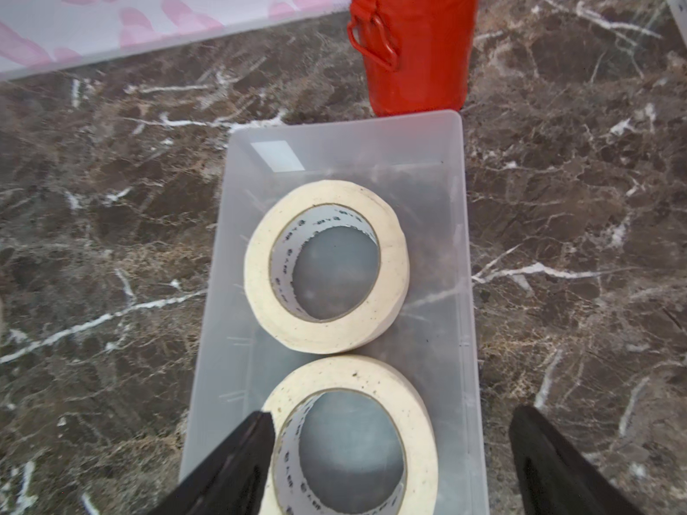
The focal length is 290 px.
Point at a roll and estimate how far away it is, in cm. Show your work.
Location: (329, 203)
Opposite edges: (312, 183), (338, 352)
Span in the image = √((338 − 312)² + (352 − 183)²) = 171 px
Real span ≈ 11.6 cm
Depth = focal length × real span / span in the image = 290 × 11.6 / 171 = 19.7 cm
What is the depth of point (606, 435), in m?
0.194
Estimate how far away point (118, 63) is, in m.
0.338
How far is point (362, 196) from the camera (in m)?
0.213
